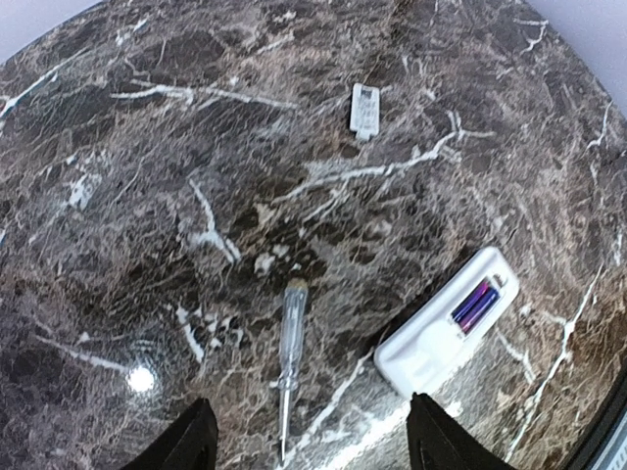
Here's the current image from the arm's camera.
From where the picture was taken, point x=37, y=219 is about 21.3 centimeters away.
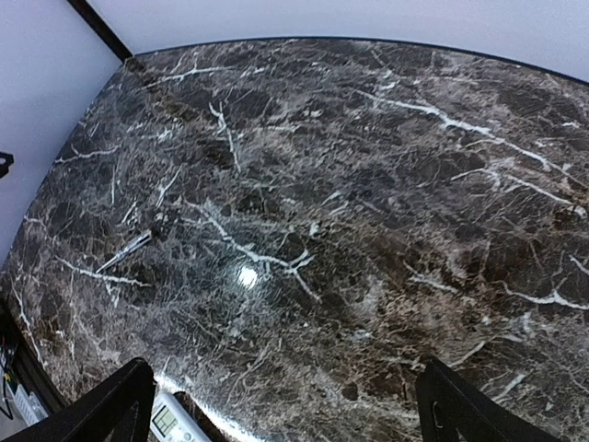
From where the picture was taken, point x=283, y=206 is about 35.8 centimeters away.
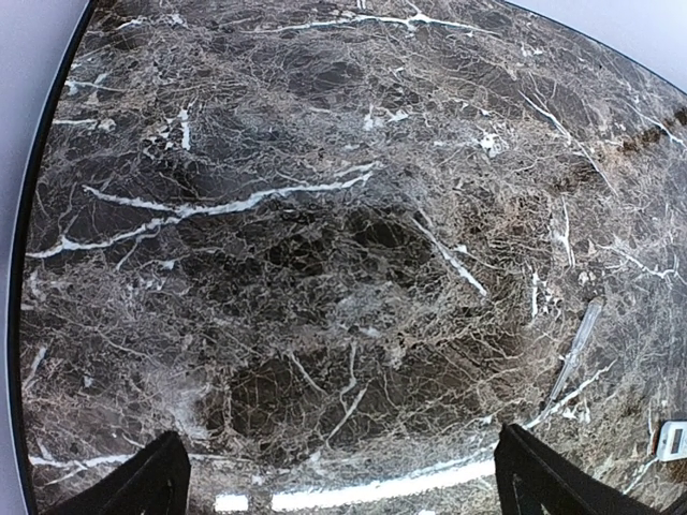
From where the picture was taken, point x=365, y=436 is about 23.9 centimeters away.
